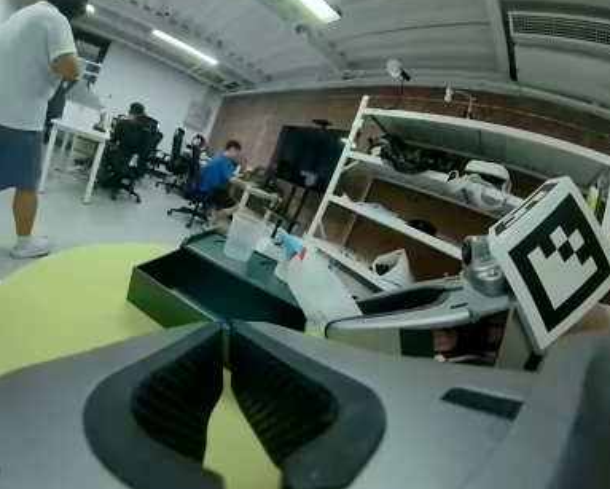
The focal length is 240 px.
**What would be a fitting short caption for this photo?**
Gripper's view of a busy workspace

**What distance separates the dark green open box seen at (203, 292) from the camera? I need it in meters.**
about 0.40 m

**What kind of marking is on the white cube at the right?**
It has a black-and-white, square fiducial-style pattern.

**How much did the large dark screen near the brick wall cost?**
Can't tell from the photo

